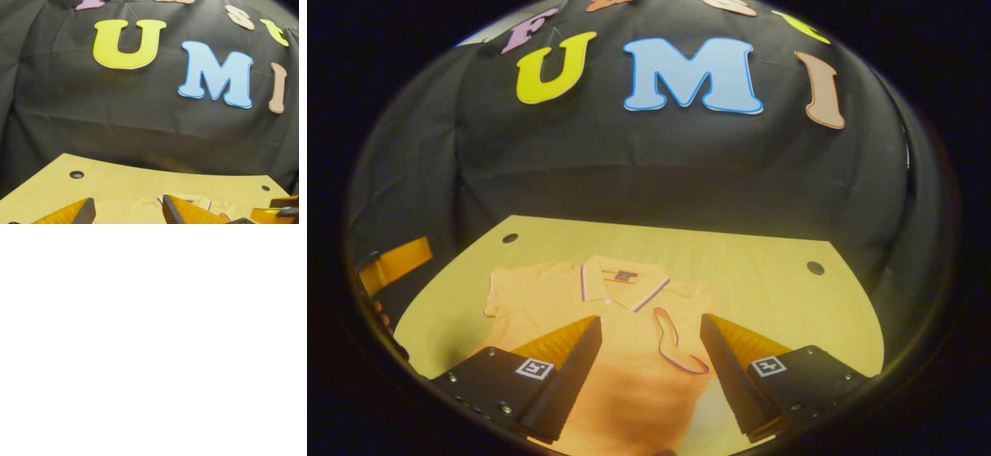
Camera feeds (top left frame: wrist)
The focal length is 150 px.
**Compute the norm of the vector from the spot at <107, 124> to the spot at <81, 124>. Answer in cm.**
Close to 12.9 cm.

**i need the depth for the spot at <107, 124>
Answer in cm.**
63.0 cm from the camera.

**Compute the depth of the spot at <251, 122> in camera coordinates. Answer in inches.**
It's 23.6 in away.

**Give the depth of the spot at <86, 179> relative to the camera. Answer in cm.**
42.3 cm from the camera.

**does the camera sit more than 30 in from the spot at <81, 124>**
nope

